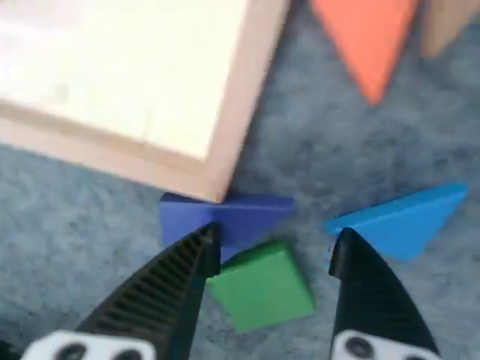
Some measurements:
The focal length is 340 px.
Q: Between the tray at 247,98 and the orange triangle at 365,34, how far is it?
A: 1.4 in
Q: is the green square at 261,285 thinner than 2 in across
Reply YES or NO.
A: YES
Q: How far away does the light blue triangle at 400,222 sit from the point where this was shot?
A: 4.8 in
